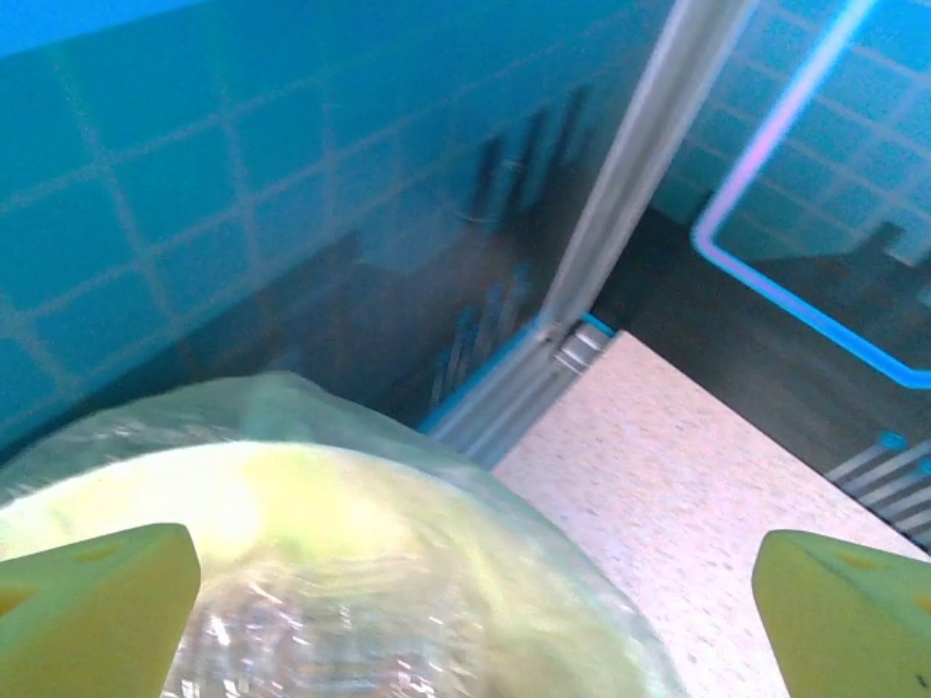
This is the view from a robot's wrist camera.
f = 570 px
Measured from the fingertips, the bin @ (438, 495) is 9.6 centimetres away.
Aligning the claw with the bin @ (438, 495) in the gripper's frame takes 1.2 centimetres to the left and 5.5 centimetres down.
